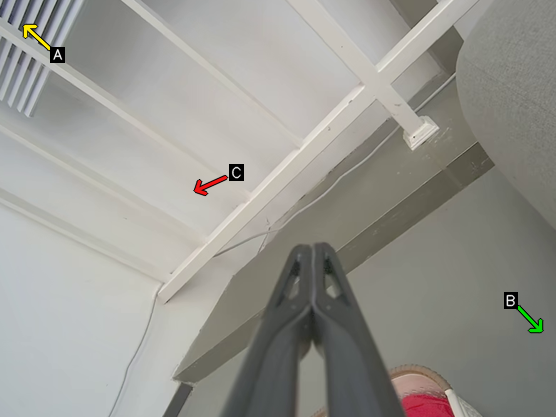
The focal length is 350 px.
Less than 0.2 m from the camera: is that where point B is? No.
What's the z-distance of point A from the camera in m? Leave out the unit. 0.698
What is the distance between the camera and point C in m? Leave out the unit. 1.141
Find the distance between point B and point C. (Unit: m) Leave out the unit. 0.959
